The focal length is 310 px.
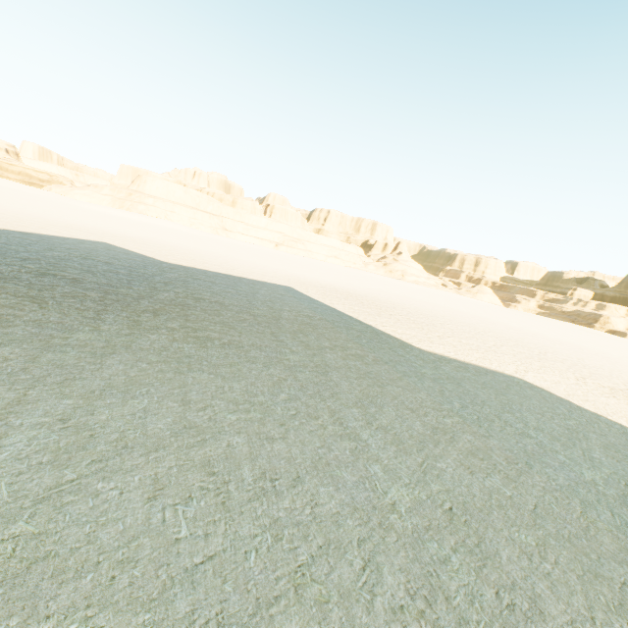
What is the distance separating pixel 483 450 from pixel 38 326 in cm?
724

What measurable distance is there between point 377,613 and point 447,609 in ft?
1.86

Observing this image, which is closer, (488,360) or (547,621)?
(547,621)

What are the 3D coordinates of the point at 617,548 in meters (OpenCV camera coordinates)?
(3.24, 2.50, 3.35)

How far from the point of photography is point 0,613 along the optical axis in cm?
166

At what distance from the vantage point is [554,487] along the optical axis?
4.22m

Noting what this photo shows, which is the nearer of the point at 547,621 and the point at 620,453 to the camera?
the point at 547,621

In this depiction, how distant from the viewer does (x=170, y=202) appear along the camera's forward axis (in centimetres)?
7300

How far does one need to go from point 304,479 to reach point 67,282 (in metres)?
8.12

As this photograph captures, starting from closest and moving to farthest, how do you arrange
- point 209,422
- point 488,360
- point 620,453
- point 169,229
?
point 209,422
point 620,453
point 488,360
point 169,229

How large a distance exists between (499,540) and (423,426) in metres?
2.01

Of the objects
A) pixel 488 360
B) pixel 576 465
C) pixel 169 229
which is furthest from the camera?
pixel 169 229

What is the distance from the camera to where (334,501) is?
2.99 metres

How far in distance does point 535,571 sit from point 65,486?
13.2ft

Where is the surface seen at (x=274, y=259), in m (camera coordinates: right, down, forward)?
(-5.38, -7.38, 42.53)

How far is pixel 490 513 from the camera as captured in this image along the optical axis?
3.38 meters

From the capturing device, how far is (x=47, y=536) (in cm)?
208

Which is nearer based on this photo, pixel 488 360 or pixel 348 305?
pixel 488 360

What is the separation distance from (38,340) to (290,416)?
390 centimetres

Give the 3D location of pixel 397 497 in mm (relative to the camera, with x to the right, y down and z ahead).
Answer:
(876, 1910, 3277)

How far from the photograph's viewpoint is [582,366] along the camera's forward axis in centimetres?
1600

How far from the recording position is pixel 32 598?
1.75 metres

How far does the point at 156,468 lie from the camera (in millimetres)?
2855
